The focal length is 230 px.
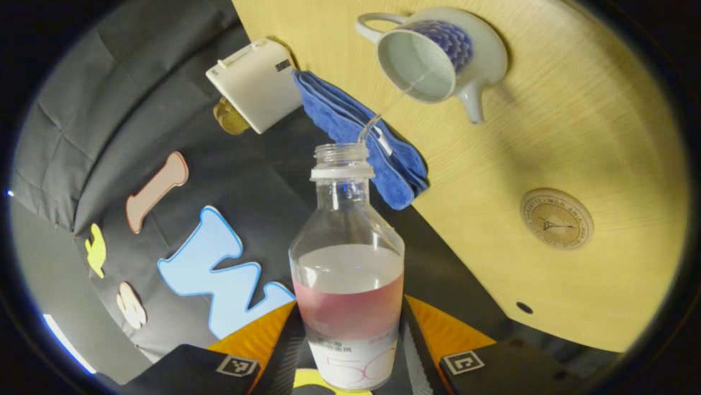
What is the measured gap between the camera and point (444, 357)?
0.197 feet

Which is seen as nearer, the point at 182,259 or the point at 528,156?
the point at 528,156

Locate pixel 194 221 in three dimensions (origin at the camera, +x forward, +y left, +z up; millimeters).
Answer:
(498, 414, -70)

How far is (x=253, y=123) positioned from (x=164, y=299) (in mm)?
669

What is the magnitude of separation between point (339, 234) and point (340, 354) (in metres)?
0.07

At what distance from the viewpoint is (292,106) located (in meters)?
0.51

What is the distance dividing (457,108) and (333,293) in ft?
0.76

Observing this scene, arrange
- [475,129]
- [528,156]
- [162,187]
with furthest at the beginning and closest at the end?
[162,187]
[475,129]
[528,156]

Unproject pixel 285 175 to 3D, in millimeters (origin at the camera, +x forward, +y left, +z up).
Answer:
(522, 155, 59)

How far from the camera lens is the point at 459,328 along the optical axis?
0.08m

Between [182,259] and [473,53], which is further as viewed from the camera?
[182,259]

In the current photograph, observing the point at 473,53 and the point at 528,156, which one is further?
the point at 528,156

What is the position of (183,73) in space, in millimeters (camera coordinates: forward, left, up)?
(394, 443, 384)

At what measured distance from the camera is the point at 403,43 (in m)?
0.12

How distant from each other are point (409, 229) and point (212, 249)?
0.50m

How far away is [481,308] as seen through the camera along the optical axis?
0.48m

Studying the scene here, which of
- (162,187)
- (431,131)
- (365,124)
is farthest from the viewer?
(162,187)

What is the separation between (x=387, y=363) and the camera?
0.347ft

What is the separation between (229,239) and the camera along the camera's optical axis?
493 mm

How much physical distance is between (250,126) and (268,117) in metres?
0.06

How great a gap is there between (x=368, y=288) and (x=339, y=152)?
69 mm

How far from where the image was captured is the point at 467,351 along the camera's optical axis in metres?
0.06

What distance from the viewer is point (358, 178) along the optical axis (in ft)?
0.34
